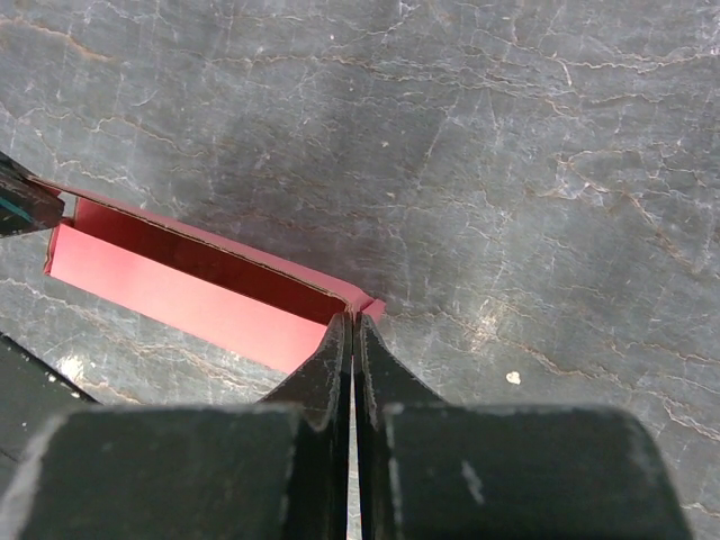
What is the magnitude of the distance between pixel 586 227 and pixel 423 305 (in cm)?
8.8

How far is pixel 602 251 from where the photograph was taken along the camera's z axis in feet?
0.693

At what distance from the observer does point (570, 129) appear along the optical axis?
21.0 cm

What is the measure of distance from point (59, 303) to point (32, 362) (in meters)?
0.044

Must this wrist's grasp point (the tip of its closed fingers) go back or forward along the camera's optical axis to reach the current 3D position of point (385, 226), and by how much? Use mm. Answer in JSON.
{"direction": "forward", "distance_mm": 80}

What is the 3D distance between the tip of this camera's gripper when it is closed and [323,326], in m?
0.012

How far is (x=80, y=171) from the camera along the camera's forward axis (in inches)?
10.23

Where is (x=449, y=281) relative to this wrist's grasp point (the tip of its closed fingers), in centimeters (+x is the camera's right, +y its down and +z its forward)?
(4.9, -1.3, 7.6)

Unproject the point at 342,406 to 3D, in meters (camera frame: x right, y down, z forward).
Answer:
(-0.003, 0.023, 0.076)

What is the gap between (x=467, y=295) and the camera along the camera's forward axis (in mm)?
224

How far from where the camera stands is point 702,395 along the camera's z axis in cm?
20.8

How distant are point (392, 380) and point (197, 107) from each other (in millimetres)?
214

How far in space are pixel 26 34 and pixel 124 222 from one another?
183 mm

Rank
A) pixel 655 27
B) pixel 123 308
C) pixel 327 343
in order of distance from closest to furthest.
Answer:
pixel 327 343 < pixel 655 27 < pixel 123 308

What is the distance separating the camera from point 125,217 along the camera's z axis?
174mm

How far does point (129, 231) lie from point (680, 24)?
0.258m

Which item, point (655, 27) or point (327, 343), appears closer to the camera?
point (327, 343)

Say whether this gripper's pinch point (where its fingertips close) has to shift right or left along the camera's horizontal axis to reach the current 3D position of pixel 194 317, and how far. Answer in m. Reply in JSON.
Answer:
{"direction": "left", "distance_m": 0.060}

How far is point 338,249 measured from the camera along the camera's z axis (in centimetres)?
23.5

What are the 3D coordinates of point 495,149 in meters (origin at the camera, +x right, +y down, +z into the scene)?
(0.068, -0.060, 0.217)

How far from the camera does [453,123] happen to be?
220mm

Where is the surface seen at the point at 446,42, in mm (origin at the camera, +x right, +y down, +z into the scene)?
(44, -114, 218)

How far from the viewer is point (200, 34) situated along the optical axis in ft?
0.790

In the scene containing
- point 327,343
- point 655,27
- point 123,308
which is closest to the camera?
point 327,343

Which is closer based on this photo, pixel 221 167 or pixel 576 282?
pixel 576 282
